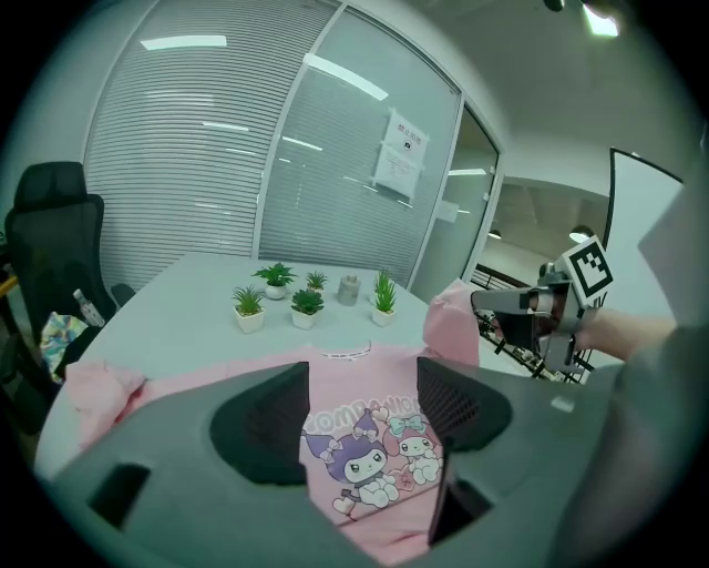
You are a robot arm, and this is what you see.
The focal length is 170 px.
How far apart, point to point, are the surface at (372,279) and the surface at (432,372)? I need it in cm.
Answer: ~78 cm
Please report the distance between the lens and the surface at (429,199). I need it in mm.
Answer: Approximately 1094 mm.
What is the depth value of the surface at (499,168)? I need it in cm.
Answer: Looks like 138 cm.
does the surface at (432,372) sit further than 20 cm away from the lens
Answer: No.
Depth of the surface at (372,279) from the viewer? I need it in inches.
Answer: About 33 in from the camera.
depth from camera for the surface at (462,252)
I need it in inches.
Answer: 68 in from the camera.
